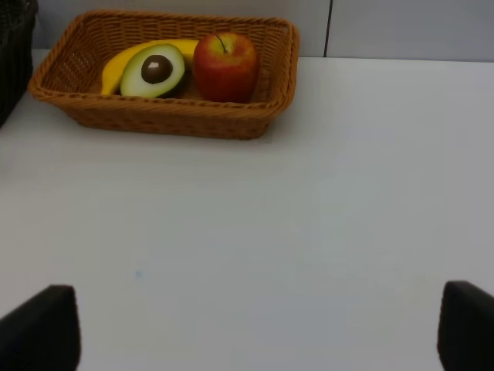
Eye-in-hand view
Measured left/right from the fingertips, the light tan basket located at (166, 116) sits 84 mm to the left.
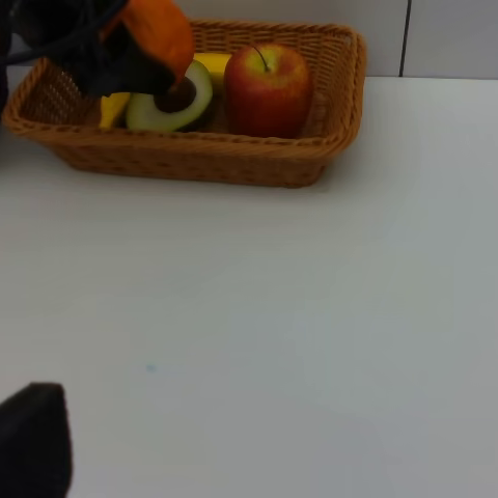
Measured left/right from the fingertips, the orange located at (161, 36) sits 93 mm to the left.
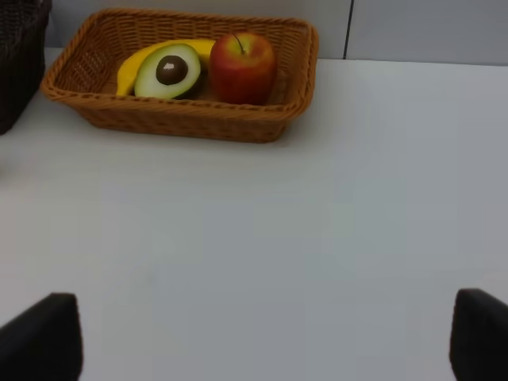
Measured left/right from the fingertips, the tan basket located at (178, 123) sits 76 mm to the left.
